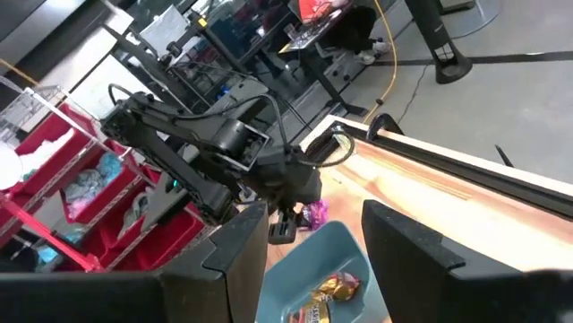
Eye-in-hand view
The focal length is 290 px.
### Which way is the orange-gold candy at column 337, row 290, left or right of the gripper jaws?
For the orange-gold candy at column 337, row 290, it's right.

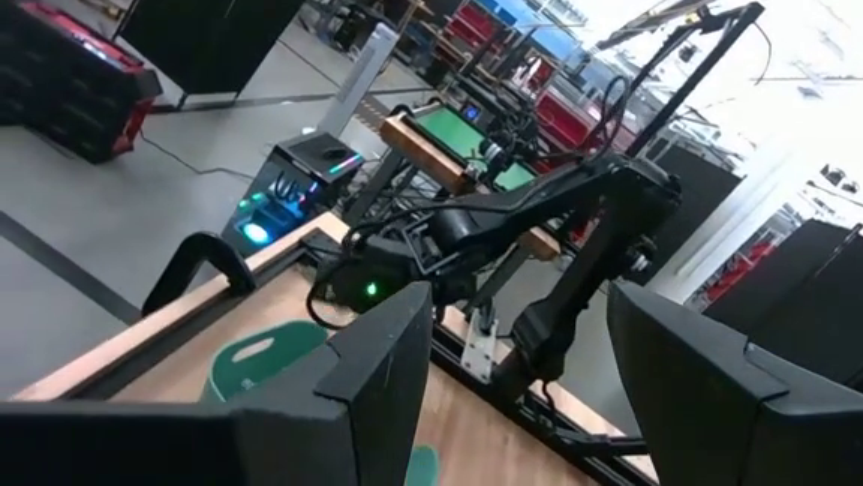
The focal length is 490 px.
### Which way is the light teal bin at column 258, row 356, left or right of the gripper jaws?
For the light teal bin at column 258, row 356, it's left.

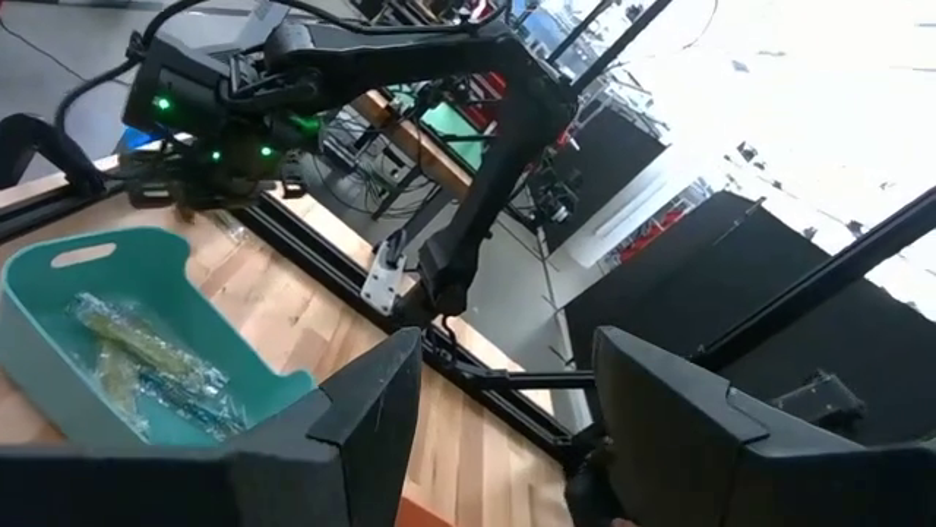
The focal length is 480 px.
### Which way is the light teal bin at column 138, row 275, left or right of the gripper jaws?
For the light teal bin at column 138, row 275, it's left.

